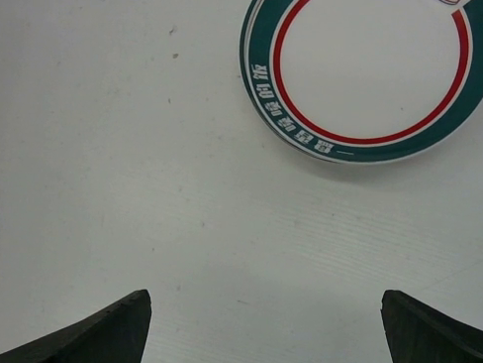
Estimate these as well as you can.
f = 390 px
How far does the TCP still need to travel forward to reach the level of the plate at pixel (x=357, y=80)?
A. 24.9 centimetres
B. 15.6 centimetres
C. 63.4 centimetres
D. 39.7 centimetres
A.
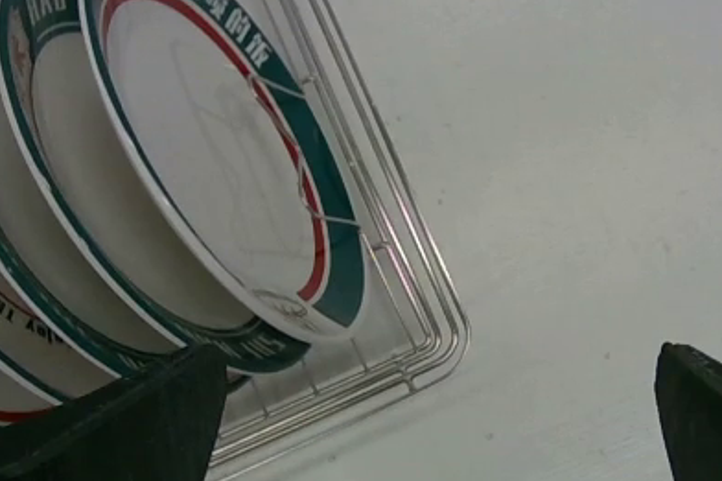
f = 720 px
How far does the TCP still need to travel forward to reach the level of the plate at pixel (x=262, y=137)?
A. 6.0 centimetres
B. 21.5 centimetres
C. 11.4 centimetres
B.
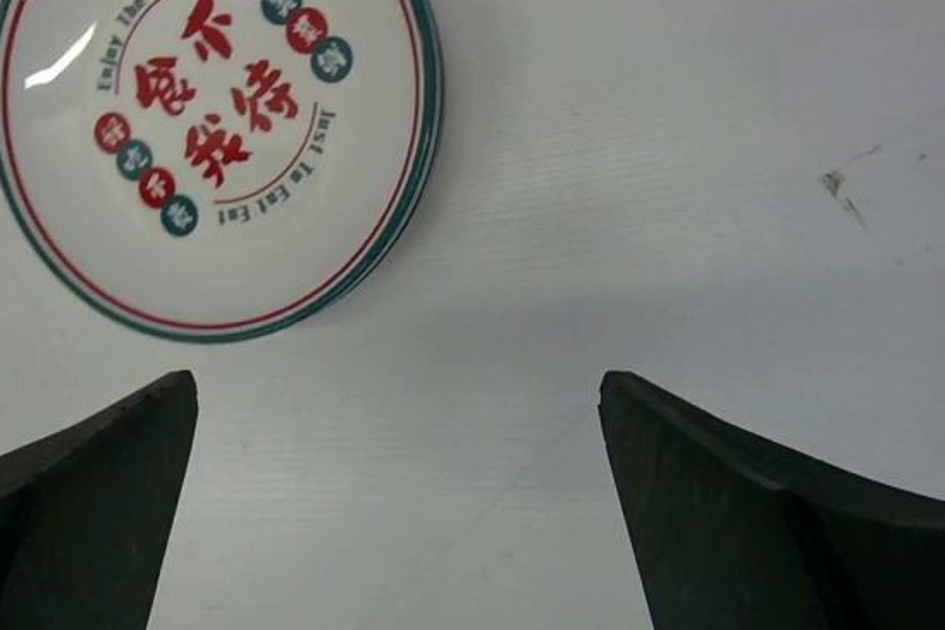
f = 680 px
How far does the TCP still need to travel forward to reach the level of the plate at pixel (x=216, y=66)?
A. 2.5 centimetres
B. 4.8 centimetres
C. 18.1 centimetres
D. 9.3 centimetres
C.
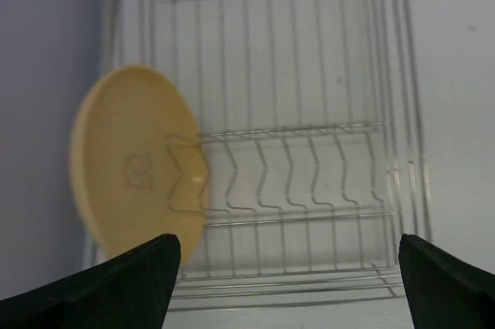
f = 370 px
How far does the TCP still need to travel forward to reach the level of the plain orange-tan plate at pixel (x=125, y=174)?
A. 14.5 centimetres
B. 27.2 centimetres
A.
